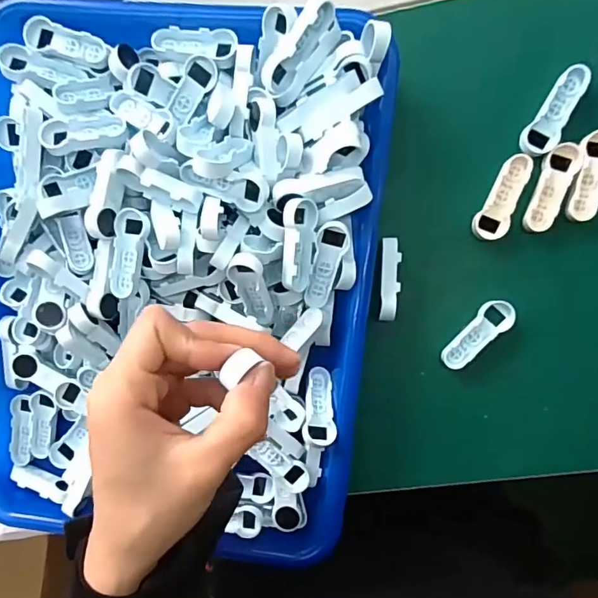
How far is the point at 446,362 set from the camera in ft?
1.040

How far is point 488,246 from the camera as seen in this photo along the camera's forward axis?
1.046 feet

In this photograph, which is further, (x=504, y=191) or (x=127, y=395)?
(x=504, y=191)

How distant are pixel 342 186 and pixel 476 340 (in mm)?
129

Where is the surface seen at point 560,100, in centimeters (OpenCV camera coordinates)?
(14.8, -11.1, 31.7)

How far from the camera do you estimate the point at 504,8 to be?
30.7cm

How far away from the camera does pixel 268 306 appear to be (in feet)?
0.939

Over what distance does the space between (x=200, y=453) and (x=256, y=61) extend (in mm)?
224

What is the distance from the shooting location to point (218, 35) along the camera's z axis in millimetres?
299

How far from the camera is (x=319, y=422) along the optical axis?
0.299 meters

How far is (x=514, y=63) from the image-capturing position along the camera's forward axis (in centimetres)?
31.2

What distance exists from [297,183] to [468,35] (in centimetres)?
13.6

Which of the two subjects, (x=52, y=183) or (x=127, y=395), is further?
(x=52, y=183)

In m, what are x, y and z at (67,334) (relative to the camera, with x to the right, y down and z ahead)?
(-0.139, 0.023, 0.277)

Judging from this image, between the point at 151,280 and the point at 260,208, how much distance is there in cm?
8.0

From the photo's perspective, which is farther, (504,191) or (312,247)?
(504,191)

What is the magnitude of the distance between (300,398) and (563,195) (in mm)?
195

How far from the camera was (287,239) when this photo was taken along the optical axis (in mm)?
277

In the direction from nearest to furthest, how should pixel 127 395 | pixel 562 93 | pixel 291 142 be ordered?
pixel 127 395
pixel 291 142
pixel 562 93

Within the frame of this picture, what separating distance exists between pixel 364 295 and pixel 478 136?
121 mm

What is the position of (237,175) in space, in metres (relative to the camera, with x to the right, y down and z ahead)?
(-0.035, -0.064, 0.272)

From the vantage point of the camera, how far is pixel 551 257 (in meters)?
0.322

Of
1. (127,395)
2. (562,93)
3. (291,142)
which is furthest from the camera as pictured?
(562,93)
